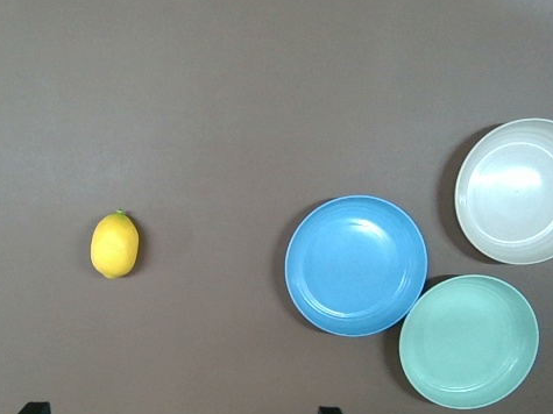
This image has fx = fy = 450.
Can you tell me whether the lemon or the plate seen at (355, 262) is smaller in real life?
lemon
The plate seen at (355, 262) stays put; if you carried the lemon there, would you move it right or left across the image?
right
